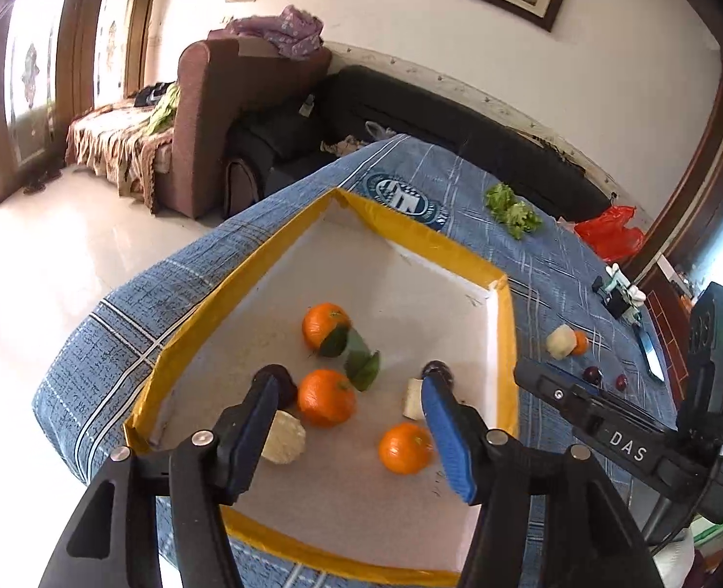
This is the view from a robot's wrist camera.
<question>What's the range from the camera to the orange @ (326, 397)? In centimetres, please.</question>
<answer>16.7 centimetres</answer>
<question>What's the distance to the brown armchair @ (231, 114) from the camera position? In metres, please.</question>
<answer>1.064 metres</answer>
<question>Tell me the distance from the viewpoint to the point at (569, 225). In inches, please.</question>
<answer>43.1 inches</answer>
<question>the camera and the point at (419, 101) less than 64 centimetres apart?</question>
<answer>no</answer>
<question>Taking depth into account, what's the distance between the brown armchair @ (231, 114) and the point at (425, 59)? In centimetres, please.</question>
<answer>113.0 centimetres</answer>
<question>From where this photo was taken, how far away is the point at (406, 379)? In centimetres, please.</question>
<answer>23.1 centimetres</answer>
